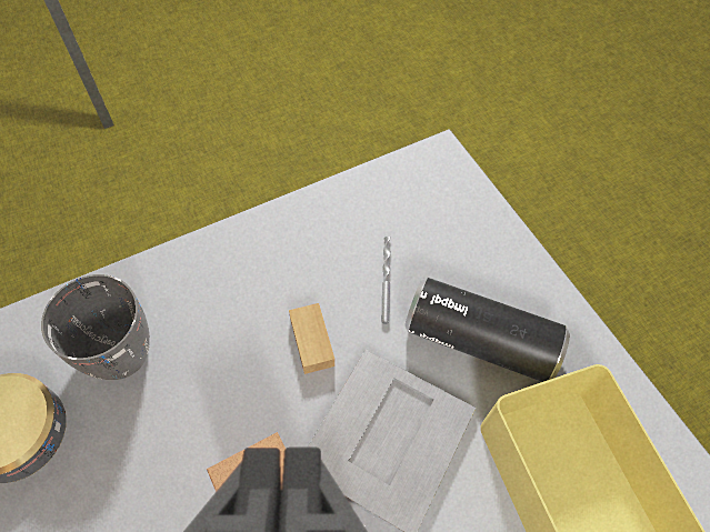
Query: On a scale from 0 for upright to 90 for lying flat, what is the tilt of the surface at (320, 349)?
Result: 90 deg
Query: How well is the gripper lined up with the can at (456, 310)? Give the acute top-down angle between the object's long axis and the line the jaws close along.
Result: 23 deg
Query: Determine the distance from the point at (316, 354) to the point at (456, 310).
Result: 0.128 metres
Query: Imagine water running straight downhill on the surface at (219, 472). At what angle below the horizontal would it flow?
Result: 0 deg
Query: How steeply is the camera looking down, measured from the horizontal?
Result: 60 deg
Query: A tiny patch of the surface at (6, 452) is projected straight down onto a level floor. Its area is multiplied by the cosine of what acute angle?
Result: 0 deg
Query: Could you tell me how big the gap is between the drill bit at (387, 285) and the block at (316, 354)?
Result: 0.053 metres
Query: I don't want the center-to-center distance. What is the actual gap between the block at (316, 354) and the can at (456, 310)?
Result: 0.069 metres
